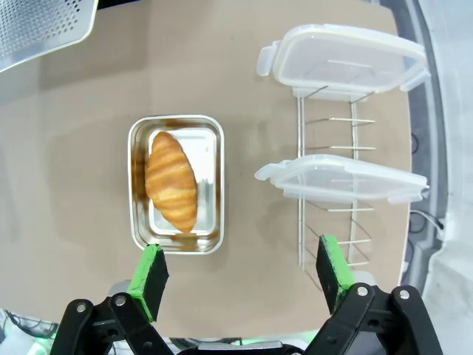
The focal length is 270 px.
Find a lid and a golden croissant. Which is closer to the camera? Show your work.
Lid: pixel (344, 58), depth ≈ 27.9 cm
Golden croissant: pixel (170, 180), depth ≈ 34.9 cm
Comparison: 27.9 < 34.9
Answer: lid
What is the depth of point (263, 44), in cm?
37.6
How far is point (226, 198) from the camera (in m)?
0.404
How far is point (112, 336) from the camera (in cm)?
8.6
